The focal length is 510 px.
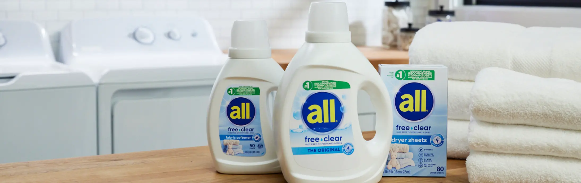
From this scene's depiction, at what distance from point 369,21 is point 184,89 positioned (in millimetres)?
1256

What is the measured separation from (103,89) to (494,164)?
4.55 feet

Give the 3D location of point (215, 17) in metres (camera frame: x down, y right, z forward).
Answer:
(-0.34, -0.35, 2.39)

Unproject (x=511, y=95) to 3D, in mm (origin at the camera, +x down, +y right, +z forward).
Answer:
(5, 251, 584)

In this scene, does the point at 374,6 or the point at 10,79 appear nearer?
the point at 10,79

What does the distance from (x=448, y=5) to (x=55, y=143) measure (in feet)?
6.19

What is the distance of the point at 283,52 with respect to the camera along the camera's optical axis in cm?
233

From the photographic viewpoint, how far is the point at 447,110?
0.64 metres

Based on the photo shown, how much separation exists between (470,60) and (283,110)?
297 millimetres

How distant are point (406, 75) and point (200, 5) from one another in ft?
6.03

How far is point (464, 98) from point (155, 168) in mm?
435

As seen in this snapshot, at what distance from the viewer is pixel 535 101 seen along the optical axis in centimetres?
58

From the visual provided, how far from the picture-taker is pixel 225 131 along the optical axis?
67cm

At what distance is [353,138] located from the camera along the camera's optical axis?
58cm

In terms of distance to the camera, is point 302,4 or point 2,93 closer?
point 2,93

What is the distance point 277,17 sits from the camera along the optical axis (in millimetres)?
2521

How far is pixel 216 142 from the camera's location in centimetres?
68

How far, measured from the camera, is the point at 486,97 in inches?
23.1

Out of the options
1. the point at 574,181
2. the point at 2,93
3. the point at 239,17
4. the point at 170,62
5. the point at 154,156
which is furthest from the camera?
the point at 239,17

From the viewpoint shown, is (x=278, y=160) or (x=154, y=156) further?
(x=154, y=156)

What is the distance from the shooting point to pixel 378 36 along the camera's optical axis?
2.77 meters

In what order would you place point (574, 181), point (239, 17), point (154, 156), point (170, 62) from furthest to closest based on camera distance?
1. point (239, 17)
2. point (170, 62)
3. point (154, 156)
4. point (574, 181)

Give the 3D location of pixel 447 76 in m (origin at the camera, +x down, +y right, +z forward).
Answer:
(-0.02, 0.21, 0.68)
